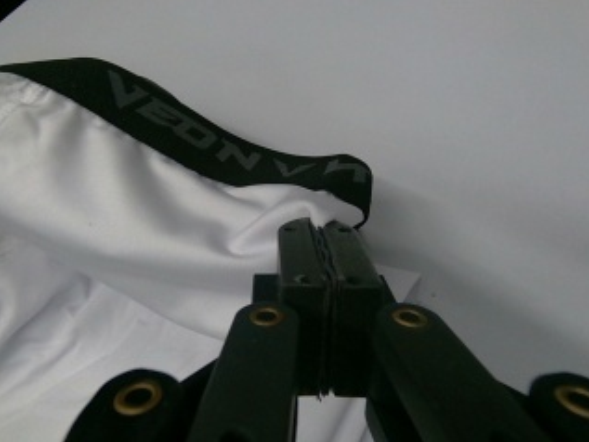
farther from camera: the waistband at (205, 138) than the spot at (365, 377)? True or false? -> true
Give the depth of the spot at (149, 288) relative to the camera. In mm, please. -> about 138 millimetres
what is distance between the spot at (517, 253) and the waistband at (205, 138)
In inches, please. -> about 5.0 inches
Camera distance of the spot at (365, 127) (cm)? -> about 21.4 centimetres
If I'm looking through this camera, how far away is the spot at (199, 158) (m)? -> about 0.141 metres
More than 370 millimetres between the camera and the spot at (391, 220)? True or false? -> false
